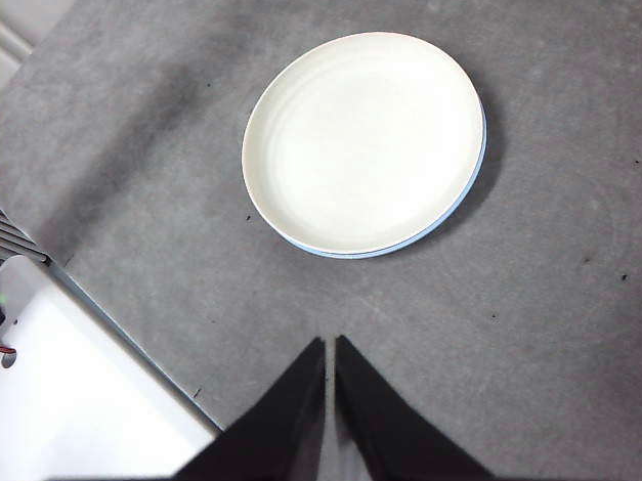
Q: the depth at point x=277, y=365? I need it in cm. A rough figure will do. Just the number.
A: 37
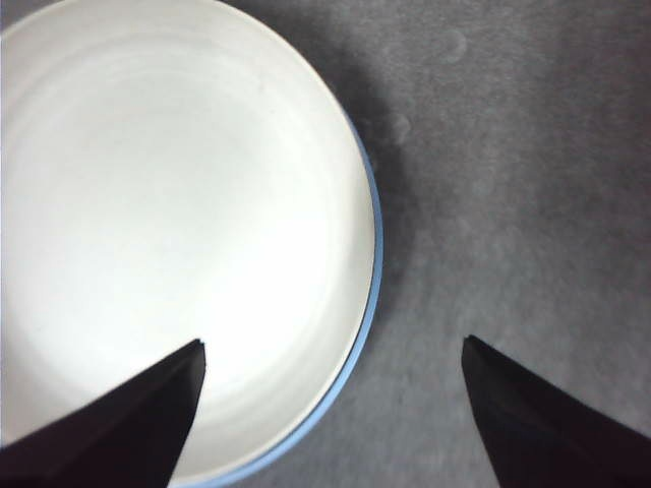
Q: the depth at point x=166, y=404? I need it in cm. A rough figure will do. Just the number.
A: 10
